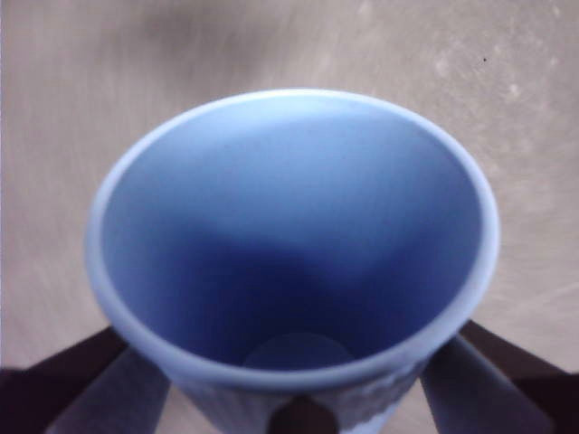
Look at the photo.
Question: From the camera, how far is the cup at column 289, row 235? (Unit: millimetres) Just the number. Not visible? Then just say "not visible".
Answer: 129

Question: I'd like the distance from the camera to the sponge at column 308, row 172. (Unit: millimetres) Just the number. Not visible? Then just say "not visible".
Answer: not visible

